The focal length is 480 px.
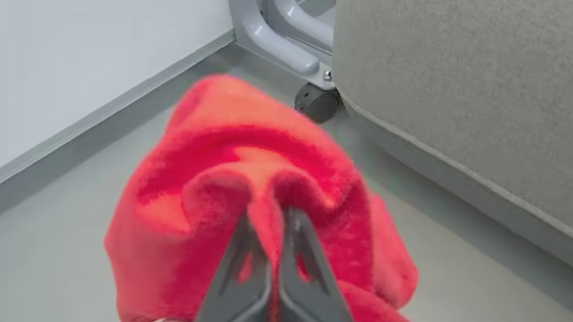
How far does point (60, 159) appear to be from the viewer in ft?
2.161

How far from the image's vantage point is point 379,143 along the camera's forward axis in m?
0.553

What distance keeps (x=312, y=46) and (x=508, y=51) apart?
1.216 ft

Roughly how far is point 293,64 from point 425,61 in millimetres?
260

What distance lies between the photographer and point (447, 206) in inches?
22.42

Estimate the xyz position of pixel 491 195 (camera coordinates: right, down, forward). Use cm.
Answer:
(19.4, 3.4, 46.5)

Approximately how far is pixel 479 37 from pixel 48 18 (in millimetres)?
427

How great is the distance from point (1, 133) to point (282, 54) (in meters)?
0.366

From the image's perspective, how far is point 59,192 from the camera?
620mm

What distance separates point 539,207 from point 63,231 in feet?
1.689

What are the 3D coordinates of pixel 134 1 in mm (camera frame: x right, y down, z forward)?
(-182, -191, 588)

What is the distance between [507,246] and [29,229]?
1.835ft

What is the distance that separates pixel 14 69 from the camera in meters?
0.515

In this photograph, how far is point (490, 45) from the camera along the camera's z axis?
38.3cm

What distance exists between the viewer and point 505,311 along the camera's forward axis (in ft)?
1.571

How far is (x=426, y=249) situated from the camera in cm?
53.1

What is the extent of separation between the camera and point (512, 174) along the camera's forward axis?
426 millimetres

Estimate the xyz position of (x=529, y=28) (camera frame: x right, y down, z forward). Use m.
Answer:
(0.172, -0.093, 0.359)
